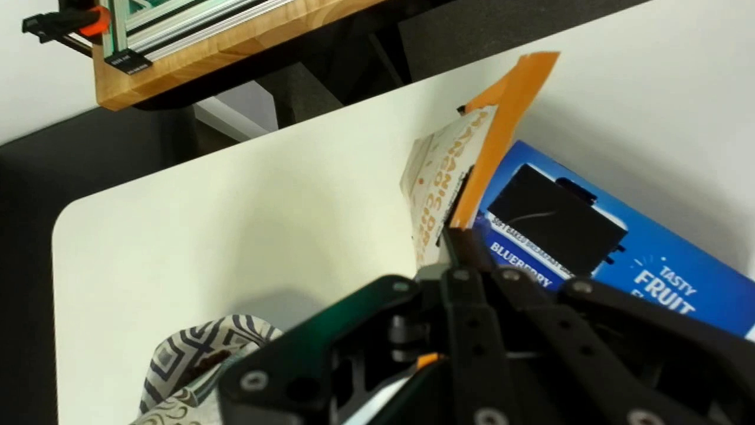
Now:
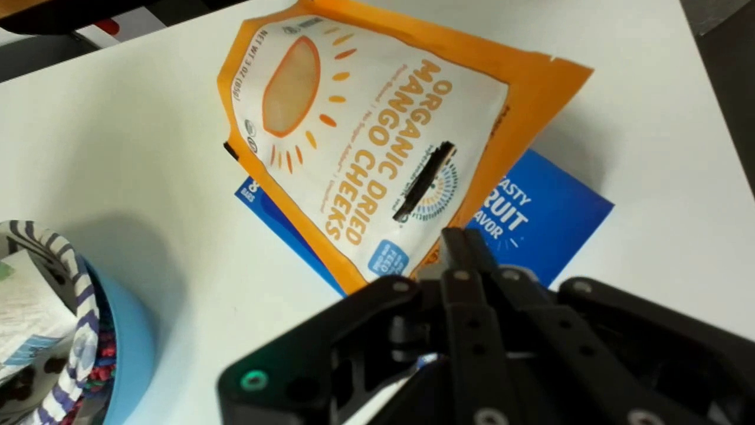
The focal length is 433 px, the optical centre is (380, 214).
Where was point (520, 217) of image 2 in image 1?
[687, 306]
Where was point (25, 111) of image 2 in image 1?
[189, 195]
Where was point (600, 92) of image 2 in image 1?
[740, 178]
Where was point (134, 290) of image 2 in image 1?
hidden
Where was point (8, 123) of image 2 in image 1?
[175, 206]
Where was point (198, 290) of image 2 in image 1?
hidden
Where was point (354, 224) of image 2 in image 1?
hidden
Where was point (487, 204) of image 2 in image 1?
[652, 293]
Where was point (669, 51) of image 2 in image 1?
out of view
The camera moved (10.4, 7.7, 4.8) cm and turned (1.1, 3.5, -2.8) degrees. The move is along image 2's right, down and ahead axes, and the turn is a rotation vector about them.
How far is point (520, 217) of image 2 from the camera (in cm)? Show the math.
Match in image 1: (687, 306)
Lens distortion: small
Corrected for the turn = (687, 306) rotated by (-1.1, -3.5, 2.8) degrees = (645, 325)
Parallax in x = 645 - 520 = 125 px
Pixels from centre = 645 - 380 = 265 px
Depth = (focal length * move right - pixels from centre * move ahead) / parallax = (433 * 10.4 - 265 * 4.8) / 125 = (4503.2 - 1272) / 125 = 3231.2 / 125 = 25.8 cm
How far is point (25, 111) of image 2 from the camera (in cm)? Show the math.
Match in image 1: (189, 195)
Lens distortion: small
Corrected for the turn = (189, 195) rotated by (-1.1, -3.5, 2.8) degrees = (158, 193)
Parallax in x = 158 - 25 = 133 px
Pixels from centre = 158 - 380 = -222 px
Depth = (focal length * move right - pixels from centre * move ahead) / parallax = (433 * 10.4 - (-222) * 4.8) / 133 = (4503.2 - (-1065.6)) / 133 = 5568.8 / 133 = 41.9 cm
